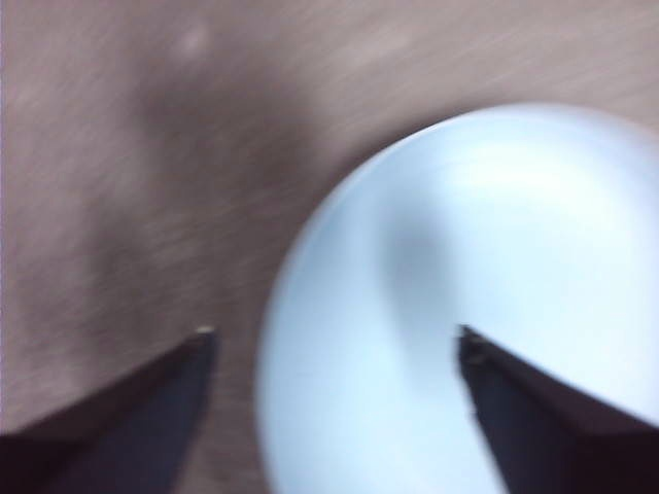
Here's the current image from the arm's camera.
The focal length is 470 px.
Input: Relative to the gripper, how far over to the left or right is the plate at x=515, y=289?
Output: right: 80 mm
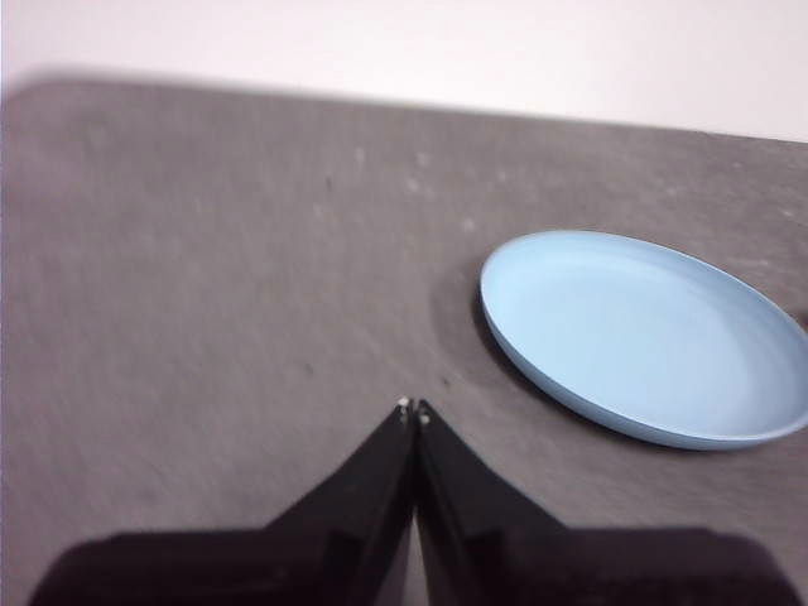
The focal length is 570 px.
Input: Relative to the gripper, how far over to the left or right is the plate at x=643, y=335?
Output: right: 146 mm
